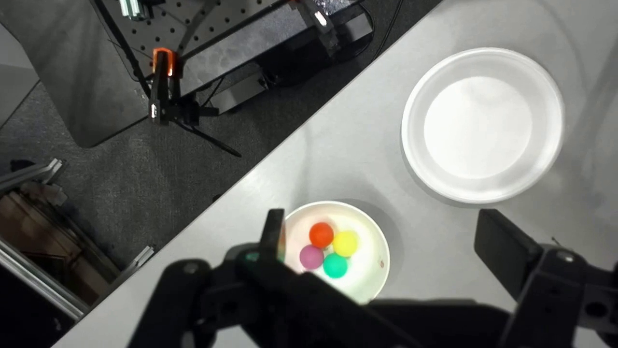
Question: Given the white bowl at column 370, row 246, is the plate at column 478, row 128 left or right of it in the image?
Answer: right

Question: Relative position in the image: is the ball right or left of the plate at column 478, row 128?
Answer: left

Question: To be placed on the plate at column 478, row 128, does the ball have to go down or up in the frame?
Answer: up

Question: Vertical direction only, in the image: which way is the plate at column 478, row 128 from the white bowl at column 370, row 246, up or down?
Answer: up

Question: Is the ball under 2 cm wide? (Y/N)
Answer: N

